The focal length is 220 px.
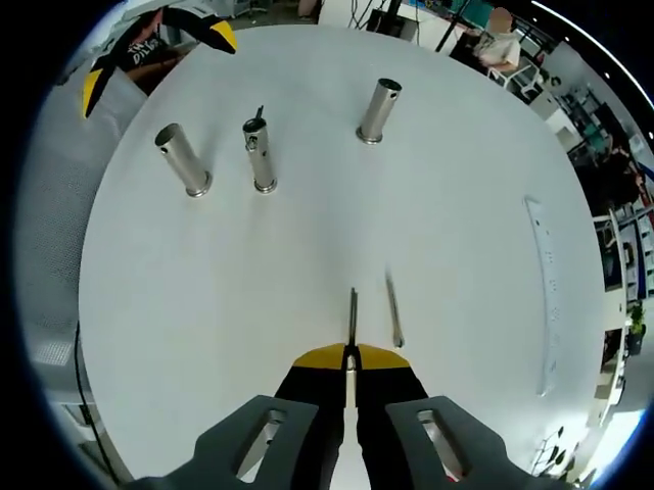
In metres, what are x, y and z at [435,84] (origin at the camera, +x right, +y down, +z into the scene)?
(0.161, -0.278, 0.257)

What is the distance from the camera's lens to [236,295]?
0.135 meters

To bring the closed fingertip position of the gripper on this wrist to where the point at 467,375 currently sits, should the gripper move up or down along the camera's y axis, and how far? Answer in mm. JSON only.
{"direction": "down", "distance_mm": 50}

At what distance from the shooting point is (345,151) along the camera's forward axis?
0.589ft

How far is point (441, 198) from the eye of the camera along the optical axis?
7.30 inches

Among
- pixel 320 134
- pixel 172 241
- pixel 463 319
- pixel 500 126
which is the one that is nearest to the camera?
pixel 172 241

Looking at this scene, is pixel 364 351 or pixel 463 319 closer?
pixel 364 351

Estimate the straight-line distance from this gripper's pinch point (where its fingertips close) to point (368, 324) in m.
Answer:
0.028

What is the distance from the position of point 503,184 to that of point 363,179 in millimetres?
202

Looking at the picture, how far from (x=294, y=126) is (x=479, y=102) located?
366mm

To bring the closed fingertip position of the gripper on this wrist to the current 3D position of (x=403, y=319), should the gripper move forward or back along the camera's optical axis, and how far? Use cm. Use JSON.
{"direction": "forward", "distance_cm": 2.5}

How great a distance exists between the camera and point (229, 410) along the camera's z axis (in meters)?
0.110

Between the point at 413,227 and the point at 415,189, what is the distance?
3.8cm

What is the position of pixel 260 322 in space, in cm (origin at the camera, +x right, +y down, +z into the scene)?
(-5.3, 4.8, 13.3)

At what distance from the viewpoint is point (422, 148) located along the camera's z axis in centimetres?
19.9

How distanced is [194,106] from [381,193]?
23.9cm

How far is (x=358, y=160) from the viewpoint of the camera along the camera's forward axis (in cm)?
17.9

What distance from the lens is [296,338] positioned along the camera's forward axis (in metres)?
0.135

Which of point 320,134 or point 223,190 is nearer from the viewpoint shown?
point 223,190

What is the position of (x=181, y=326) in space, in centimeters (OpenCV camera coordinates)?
(-11.5, 5.5, 12.0)

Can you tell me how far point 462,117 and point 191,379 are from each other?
431mm

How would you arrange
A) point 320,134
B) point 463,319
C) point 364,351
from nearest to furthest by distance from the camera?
point 364,351 < point 463,319 < point 320,134

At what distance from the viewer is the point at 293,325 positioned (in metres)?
0.137

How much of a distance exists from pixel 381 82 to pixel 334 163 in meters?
0.081

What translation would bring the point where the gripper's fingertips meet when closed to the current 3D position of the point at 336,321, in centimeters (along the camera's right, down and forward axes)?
(-0.6, -1.4, 1.7)

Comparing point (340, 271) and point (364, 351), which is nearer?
point (364, 351)

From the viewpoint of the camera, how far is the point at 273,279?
14.2cm
